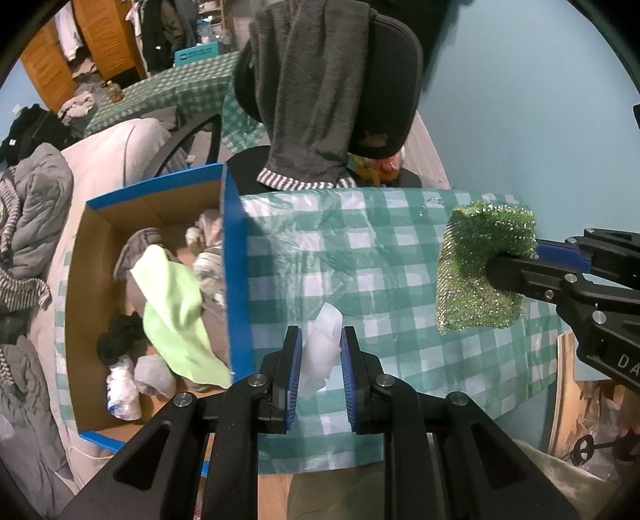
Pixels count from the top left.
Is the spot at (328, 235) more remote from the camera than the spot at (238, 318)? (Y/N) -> Y.
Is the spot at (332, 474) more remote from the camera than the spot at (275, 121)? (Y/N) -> N.
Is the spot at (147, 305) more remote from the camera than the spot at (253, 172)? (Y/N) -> N.
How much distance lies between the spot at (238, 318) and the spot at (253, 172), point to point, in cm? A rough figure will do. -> About 52 centimeters.
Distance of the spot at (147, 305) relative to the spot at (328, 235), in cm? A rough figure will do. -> About 25 centimeters.
